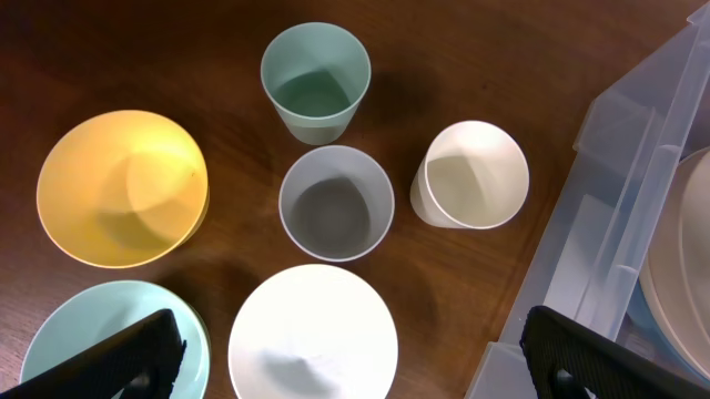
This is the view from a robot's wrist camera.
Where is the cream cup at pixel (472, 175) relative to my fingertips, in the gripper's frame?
Right by 10.2 centimetres, down by 4.8 centimetres, forward by 22.4 centimetres

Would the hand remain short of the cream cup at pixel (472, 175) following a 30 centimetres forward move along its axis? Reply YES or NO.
NO

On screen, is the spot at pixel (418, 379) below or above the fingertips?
Below

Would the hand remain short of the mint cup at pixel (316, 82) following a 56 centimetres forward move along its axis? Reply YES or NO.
NO

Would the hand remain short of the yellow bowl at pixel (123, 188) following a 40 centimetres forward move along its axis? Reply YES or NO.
NO

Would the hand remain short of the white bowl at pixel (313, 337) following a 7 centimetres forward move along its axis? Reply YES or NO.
YES

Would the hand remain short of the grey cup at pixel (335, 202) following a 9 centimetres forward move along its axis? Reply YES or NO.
YES

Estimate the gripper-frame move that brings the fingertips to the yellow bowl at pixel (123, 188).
Left by 19.7 centimetres, down by 5.3 centimetres, forward by 20.6 centimetres

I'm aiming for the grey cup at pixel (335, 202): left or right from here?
Left

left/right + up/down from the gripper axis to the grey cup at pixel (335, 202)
Left by 1.8 centimetres, down by 6.9 centimetres

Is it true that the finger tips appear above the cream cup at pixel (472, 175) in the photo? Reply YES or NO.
NO

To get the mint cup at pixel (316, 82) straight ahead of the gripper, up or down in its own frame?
Up

